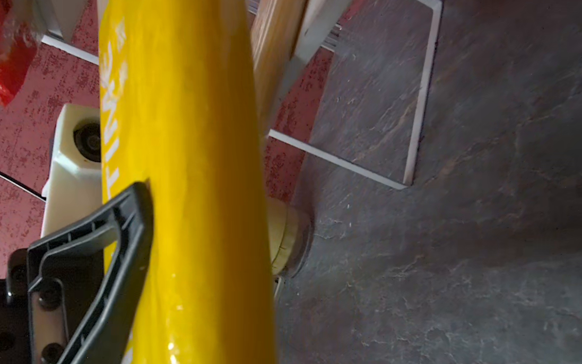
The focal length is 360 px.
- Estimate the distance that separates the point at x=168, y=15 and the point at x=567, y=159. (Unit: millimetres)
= 238
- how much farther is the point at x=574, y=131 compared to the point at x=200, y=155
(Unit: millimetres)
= 159
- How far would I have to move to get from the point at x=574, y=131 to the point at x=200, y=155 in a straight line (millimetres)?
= 242
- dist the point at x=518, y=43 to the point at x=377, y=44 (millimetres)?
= 279
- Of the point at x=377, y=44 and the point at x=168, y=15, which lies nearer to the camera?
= point at x=168, y=15
